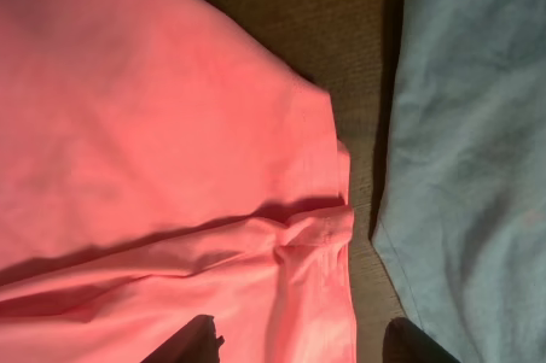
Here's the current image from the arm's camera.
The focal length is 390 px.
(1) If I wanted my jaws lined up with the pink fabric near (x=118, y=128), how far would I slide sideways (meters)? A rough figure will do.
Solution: 0.09 m left
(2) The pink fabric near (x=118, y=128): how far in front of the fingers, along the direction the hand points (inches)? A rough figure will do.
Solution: approx. 5 in
